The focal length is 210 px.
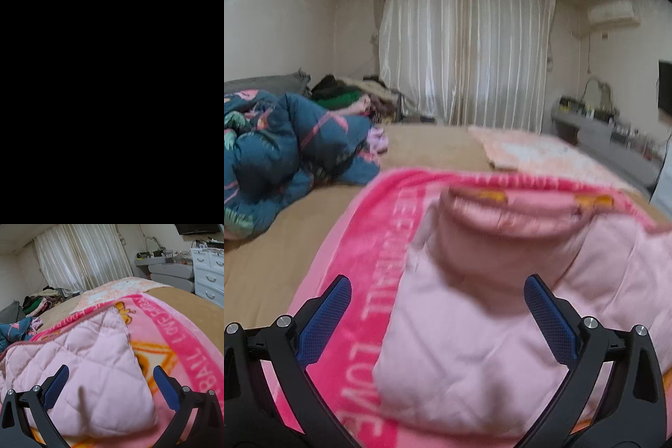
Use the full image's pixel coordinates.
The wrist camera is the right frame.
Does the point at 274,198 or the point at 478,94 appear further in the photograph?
the point at 478,94

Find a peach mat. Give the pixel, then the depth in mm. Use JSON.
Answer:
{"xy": [523, 151], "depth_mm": 981}

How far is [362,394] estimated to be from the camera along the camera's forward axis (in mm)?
165

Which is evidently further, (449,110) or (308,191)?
(449,110)

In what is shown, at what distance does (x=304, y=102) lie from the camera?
1.451ft

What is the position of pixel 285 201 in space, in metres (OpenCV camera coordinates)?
(-0.483, -0.067, 0.496)

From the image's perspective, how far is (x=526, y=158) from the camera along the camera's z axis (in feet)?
2.914

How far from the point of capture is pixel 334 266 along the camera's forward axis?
0.335m

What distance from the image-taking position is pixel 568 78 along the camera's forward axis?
2079mm

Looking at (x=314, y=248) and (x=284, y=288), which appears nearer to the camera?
(x=284, y=288)

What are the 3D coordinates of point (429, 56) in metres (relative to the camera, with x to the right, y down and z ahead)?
(-0.183, -1.970, 1.935)

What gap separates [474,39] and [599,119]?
1.723 m

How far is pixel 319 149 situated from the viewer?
1.708 ft

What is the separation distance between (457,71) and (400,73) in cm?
68.4

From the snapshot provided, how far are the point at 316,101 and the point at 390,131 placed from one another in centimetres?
96.6

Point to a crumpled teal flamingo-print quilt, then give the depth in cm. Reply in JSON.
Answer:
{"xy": [264, 165], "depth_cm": 39.7}

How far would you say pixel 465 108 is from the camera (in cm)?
231.6

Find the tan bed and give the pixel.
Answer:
(247, 276)

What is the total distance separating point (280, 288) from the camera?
0.280m

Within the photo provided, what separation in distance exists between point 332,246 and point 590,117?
2.858m

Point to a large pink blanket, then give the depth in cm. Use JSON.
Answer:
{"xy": [367, 241], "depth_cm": 39.3}

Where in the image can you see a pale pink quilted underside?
(471, 328)
